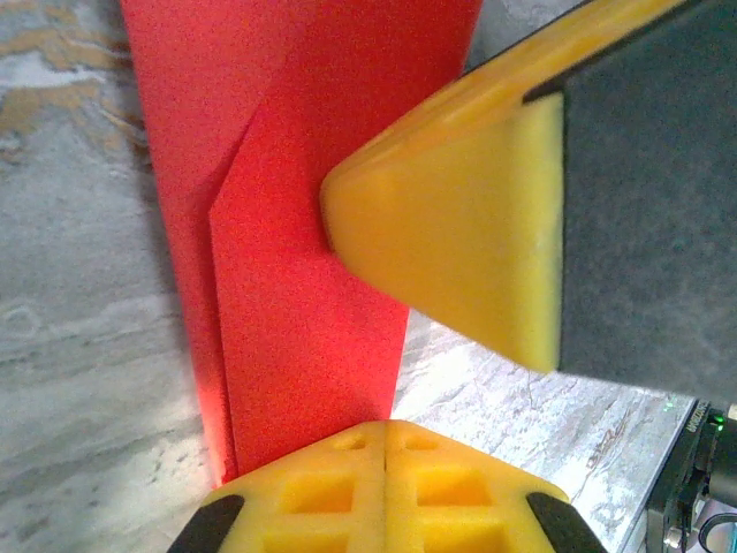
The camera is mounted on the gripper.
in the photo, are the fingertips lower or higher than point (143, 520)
higher

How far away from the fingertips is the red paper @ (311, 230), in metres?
0.048

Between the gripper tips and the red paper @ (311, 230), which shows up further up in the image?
the red paper @ (311, 230)

